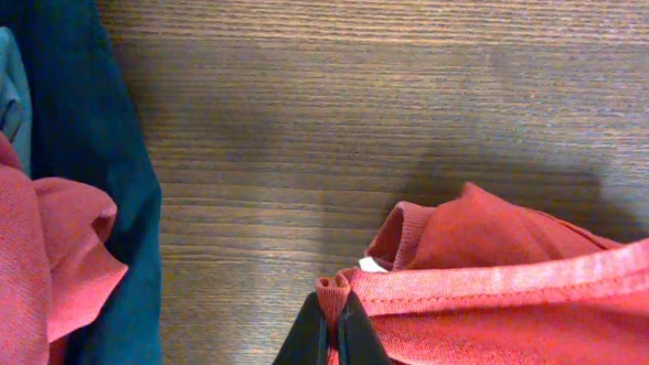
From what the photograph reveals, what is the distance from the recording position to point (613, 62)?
0.163 metres

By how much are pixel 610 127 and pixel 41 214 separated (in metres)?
0.229

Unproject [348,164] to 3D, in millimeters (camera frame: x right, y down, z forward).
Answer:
(11, -8, 168)

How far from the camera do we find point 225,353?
0.175 metres

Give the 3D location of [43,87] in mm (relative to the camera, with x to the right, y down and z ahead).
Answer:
(-103, -35, 134)

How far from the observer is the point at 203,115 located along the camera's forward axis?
16.7 centimetres

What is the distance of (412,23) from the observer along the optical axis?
16.3 cm

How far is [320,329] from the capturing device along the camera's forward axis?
0.237 feet

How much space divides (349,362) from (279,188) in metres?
0.115

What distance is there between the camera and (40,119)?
13.5 centimetres

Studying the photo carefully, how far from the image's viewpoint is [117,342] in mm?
120

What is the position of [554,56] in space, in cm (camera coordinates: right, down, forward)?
(10.8, -5.9, 16.3)

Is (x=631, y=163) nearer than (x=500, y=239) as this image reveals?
No

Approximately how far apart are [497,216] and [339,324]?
0.320 ft

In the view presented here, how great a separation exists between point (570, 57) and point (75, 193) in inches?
8.25

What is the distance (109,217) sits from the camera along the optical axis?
5.21 inches

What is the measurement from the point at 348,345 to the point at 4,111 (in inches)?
5.62

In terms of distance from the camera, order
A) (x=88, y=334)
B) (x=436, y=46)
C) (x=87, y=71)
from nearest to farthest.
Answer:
(x=88, y=334) < (x=87, y=71) < (x=436, y=46)

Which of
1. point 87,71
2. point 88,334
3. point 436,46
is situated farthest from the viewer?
point 436,46

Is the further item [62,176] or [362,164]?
[362,164]

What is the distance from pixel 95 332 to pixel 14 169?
2.20 inches

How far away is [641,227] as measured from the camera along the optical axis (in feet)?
0.551

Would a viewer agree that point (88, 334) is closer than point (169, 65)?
Yes
